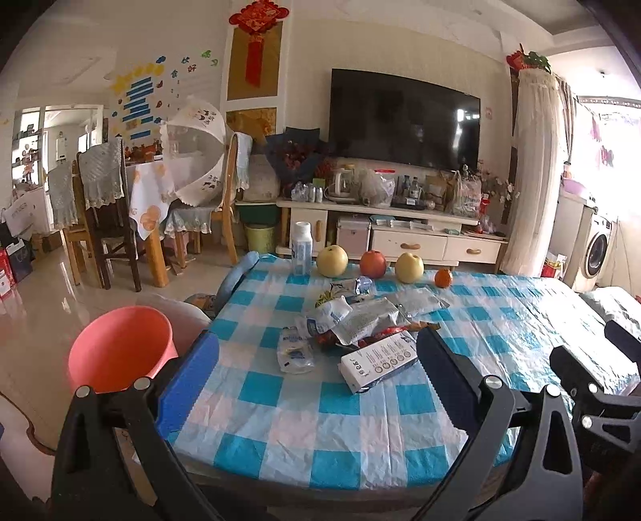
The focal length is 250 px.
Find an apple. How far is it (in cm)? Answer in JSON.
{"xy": [372, 264], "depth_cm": 62.3}
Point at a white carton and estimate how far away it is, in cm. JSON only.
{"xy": [378, 361], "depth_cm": 32.4}
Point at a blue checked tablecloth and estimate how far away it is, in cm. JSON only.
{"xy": [343, 404], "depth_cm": 29.3}
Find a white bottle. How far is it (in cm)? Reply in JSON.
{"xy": [301, 247], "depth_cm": 60.2}
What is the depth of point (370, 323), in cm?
36.9
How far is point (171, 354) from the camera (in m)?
0.295
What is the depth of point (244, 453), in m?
0.213
